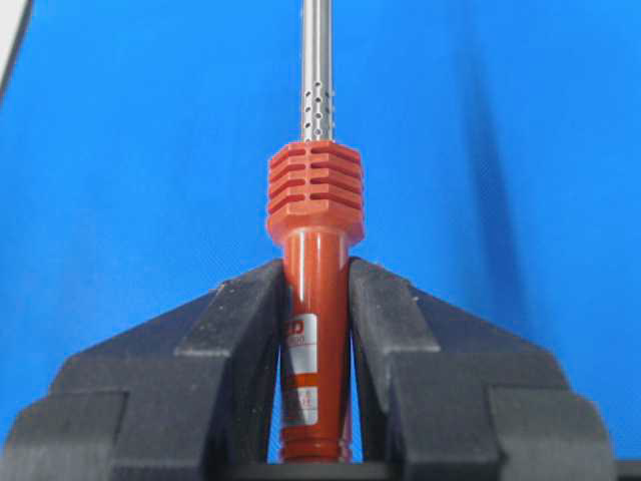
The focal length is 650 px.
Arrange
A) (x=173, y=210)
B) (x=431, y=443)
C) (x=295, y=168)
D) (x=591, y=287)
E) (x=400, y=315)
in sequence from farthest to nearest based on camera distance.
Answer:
1. (x=173, y=210)
2. (x=591, y=287)
3. (x=295, y=168)
4. (x=400, y=315)
5. (x=431, y=443)

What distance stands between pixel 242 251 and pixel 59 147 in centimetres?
13.6

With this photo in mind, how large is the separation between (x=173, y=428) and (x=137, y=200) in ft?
0.807

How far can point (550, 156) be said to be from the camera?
0.248m

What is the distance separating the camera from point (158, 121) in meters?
0.325

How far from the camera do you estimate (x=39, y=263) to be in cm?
30.4

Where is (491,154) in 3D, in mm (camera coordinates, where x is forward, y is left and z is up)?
(256, -69, 37)

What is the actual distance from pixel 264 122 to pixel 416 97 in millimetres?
71

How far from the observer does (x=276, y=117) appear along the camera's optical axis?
30.3 centimetres

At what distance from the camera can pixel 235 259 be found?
0.880 ft

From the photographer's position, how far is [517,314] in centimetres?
22.1

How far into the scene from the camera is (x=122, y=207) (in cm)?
30.4

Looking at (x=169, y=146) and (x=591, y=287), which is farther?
(x=169, y=146)

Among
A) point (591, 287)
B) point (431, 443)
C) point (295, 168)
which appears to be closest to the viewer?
point (431, 443)

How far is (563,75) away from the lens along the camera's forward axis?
0.871 ft

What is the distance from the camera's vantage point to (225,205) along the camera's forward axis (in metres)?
0.285

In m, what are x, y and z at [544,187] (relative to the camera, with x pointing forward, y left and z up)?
(0.241, -0.084, 0.023)

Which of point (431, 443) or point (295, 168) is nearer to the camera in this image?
point (431, 443)

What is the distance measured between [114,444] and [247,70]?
0.912 feet

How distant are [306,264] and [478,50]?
18.0 centimetres

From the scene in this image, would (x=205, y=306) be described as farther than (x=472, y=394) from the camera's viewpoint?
Yes

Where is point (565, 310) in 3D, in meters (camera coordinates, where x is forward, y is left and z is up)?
(0.217, -0.083, -0.020)

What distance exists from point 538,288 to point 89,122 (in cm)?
24.1
